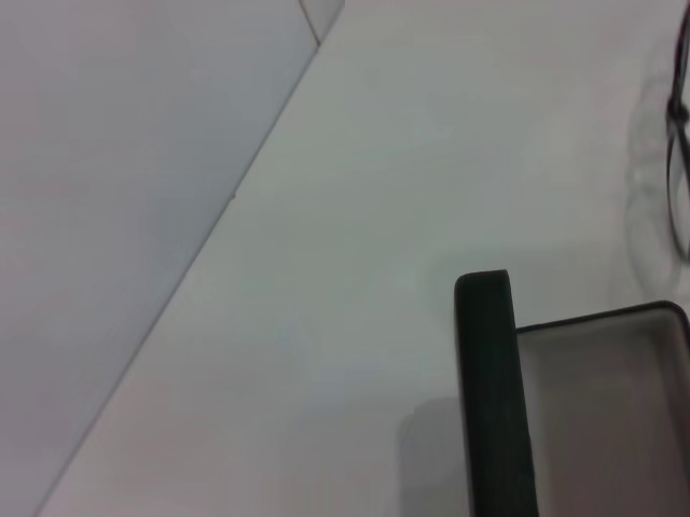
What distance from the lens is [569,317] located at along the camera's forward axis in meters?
0.311

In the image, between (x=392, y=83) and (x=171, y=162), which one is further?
(x=392, y=83)

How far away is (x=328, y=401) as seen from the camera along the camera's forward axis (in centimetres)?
32.5

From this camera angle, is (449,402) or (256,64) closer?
(449,402)

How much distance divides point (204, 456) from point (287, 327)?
7.8 cm

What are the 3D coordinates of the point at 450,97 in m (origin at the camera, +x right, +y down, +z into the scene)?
(0.071, -0.104, 0.417)

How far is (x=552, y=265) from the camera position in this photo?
32.9 cm

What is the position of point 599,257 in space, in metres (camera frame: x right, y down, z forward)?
(0.128, -0.002, 0.324)

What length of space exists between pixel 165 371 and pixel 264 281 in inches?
2.91

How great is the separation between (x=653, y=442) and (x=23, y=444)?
0.950ft

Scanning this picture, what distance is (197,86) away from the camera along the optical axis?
373 mm

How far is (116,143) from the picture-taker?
334 millimetres

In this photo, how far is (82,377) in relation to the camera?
349 mm

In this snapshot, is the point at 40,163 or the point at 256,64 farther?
the point at 256,64

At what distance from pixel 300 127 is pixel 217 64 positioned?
78 mm

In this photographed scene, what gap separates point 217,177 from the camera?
1.324ft

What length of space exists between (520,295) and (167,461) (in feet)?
0.640

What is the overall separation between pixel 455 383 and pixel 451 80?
20.9 cm

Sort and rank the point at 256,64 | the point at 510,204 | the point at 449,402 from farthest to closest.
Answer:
the point at 256,64
the point at 510,204
the point at 449,402

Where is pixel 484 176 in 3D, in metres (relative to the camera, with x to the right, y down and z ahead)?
(0.083, -0.049, 0.374)

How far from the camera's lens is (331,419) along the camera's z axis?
1.047 ft

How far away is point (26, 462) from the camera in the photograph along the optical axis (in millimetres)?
331

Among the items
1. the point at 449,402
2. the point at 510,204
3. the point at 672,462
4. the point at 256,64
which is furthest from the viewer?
the point at 256,64
